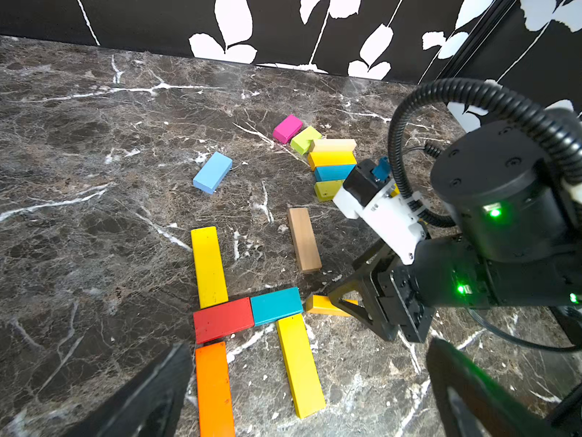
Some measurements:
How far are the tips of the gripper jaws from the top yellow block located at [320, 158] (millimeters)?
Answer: Around 368 millimeters, I'd say.
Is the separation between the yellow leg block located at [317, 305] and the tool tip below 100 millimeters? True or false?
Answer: false
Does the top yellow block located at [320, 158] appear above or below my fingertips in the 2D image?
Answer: In the 2D image, the top yellow block located at [320, 158] is above the fingertips.
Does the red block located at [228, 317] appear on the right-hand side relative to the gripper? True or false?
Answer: false
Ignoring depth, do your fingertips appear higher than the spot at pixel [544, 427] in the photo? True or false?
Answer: True.
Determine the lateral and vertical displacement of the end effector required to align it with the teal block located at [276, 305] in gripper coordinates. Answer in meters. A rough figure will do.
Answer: Aligning the claw with the teal block located at [276, 305] in the gripper frame takes 0.03 meters to the left and 0.14 meters down.
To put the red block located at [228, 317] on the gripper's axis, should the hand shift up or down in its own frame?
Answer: In the tool frame, the vertical direction toward the red block located at [228, 317] is down.
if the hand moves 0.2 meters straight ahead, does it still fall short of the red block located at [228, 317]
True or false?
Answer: false
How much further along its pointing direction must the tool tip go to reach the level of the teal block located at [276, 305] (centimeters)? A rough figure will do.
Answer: Roughly 15 centimeters ahead of the tips.
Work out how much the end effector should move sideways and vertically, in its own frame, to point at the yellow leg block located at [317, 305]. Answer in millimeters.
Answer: Move 15 millimeters to the right and 136 millimeters down.
